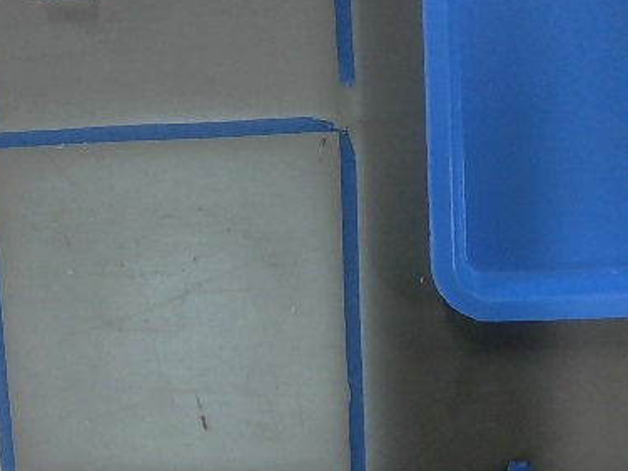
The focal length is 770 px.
Tell me the distance from the camera to the surface at column 269, row 445.
0.518 meters.
In this image, is the surface at column 548, row 236 over 1 meter away from the camera?
No.
Looking at this photo, what's the depth of the surface at column 446, row 426?
0.513 meters.
Determine whether the surface at column 47, row 241 is located at a distance greater than 0.65 meters from the camera.
No.
Let me know the depth of the surface at column 248, row 284.
0.505 meters.
